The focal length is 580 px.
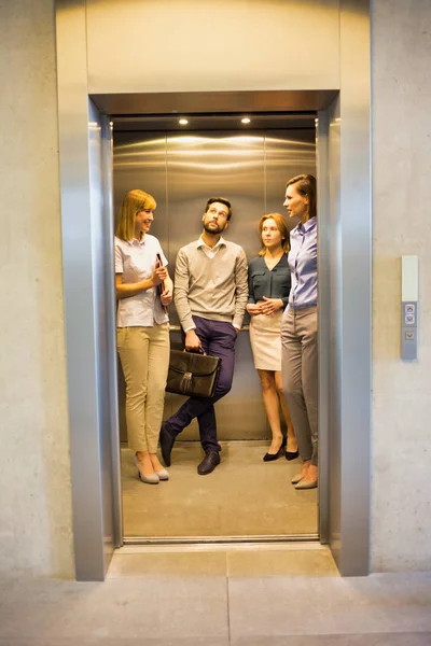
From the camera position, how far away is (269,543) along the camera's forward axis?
9.59 feet

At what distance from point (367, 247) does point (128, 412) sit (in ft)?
6.39

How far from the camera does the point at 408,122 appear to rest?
2.51 m

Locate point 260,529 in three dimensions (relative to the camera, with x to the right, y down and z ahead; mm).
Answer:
(239, 1101, 3111)

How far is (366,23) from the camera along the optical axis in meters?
2.44

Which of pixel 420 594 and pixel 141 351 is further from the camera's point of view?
pixel 141 351

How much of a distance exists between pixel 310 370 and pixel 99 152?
67.8 inches

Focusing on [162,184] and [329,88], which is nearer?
[329,88]

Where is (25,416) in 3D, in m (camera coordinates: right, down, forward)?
(-0.85, 0.42, 2.61)

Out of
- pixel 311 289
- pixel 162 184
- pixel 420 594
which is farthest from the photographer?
pixel 162 184

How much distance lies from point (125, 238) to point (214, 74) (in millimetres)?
1448

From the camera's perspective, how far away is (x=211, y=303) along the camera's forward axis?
168 inches

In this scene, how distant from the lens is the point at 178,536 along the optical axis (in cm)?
300

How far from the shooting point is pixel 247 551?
2.86 meters

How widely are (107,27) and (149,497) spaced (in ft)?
8.44

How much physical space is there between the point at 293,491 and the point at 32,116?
101 inches

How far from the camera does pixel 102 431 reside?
8.71ft

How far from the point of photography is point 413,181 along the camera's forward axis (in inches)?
99.6

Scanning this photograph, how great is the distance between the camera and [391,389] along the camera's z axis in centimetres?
261

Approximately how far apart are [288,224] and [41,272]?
2402 mm

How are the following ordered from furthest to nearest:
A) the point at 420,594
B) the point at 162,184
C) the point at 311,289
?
the point at 162,184 > the point at 311,289 > the point at 420,594

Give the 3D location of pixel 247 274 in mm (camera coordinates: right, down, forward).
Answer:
(237, -366, 4348)

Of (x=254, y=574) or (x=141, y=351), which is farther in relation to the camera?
(x=141, y=351)
